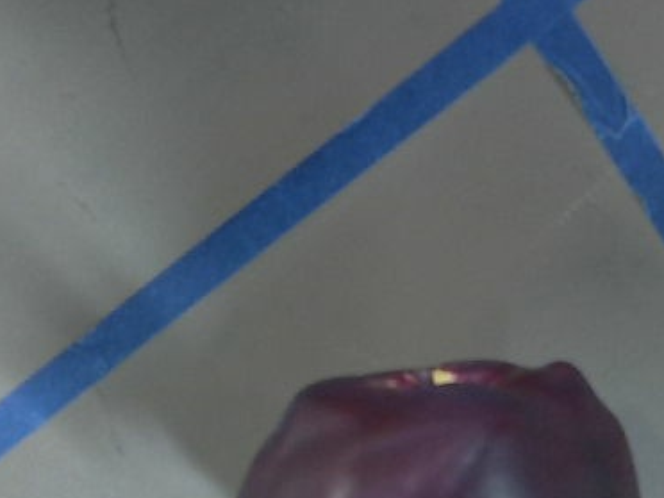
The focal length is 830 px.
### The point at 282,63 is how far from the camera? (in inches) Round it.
7 inches

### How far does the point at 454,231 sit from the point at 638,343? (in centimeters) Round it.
5 centimeters

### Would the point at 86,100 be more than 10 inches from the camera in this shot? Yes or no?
no

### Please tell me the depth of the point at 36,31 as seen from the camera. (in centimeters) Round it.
17 centimeters

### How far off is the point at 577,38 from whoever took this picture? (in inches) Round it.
7 inches

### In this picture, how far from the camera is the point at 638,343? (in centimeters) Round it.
19 centimeters

